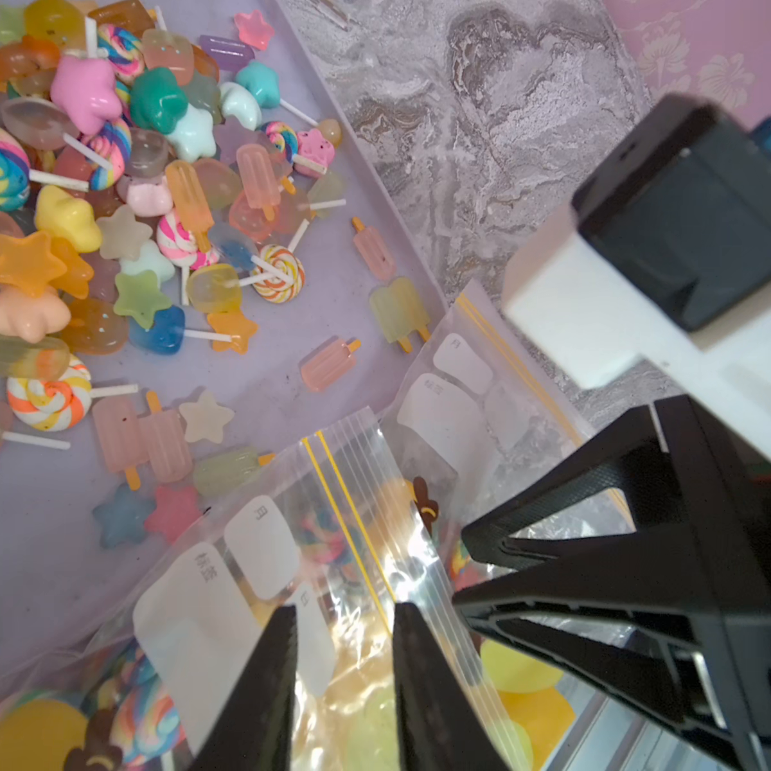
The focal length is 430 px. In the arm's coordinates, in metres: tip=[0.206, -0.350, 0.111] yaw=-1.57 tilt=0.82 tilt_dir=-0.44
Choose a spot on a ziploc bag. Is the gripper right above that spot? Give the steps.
Ziploc bag: pixel (315, 539)
Going straight down, the gripper lands at: (285, 586)
Gap right in the picture ≈ 0.011 m
Gap up in the picture ≈ 0.012 m
Picture right, in the arm's axes = (cos(yaw), sin(yaw)) = (cos(-1.57), sin(-1.57)) = (0.001, -1.000)
Picture up, in the arm's axes = (-sin(yaw), cos(yaw)) = (1.000, 0.001)
Move = gap right × picture right + gap up × picture up = 0.011 × (0.001, -1.000) + 0.012 × (1.000, 0.001) = (0.012, -0.011) m
Target = tip + move = (0.206, -0.350) + (0.012, -0.011) = (0.218, -0.361) m
Distance to move = √(0.012² + (-0.011)²) = 0.016 m
Lined up (within 0.02 m)? 0.016 < 0.02, so yes
